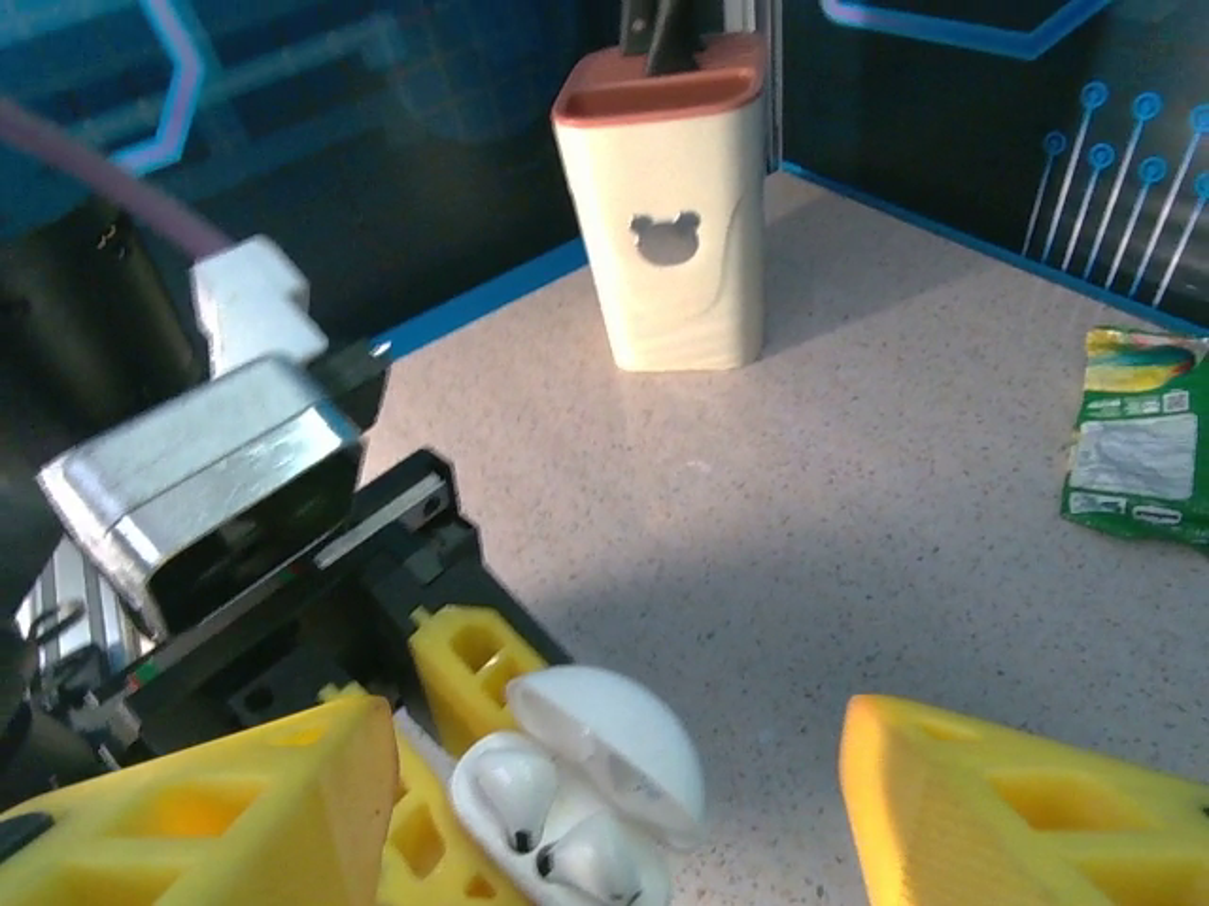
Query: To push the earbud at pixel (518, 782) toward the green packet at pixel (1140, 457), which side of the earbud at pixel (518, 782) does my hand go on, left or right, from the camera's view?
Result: left
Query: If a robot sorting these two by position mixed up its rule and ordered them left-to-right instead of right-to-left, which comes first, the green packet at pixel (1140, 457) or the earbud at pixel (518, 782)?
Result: the earbud
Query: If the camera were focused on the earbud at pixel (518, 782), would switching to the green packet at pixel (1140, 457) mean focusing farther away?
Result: yes
